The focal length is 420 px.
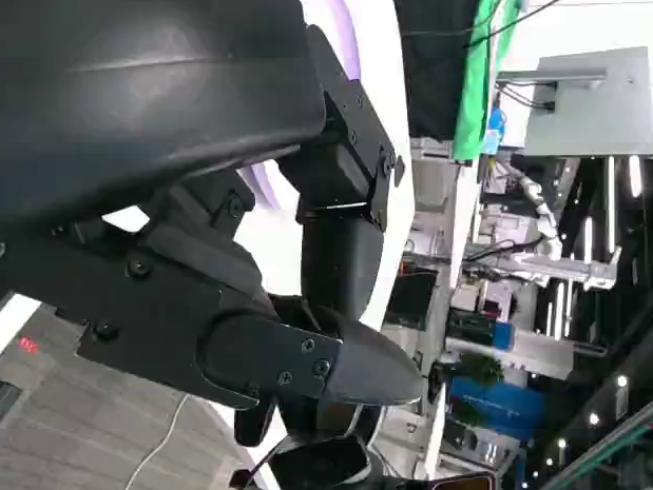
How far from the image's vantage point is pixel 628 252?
4.16 meters

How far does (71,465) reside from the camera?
3.896 ft

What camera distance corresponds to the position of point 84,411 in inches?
47.18

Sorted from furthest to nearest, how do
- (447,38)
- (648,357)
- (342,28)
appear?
(648,357), (447,38), (342,28)

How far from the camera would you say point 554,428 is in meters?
4.32

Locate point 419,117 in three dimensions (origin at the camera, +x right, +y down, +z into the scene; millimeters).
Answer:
(227, -314, 1014)

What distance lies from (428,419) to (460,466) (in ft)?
7.50

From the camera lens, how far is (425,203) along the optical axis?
1.39m

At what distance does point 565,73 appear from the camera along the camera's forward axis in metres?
1.39

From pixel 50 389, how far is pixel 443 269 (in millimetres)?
1957

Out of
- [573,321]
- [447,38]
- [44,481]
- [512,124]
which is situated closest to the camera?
[447,38]

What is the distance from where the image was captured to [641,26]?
1.76 metres

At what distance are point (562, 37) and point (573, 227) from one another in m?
3.40

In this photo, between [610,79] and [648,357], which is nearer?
[610,79]

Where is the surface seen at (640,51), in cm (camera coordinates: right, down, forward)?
(107.3, -66.6, 138.7)

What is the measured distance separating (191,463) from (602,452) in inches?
145.85

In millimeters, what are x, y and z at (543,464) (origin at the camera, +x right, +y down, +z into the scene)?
(2280, 2315, 4279)

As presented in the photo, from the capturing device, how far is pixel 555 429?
431.0 centimetres

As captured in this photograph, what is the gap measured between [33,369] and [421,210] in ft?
3.92

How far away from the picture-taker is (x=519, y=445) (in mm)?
4404

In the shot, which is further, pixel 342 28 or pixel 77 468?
pixel 77 468

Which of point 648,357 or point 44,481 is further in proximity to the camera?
point 648,357

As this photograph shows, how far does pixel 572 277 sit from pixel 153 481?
85.07 inches
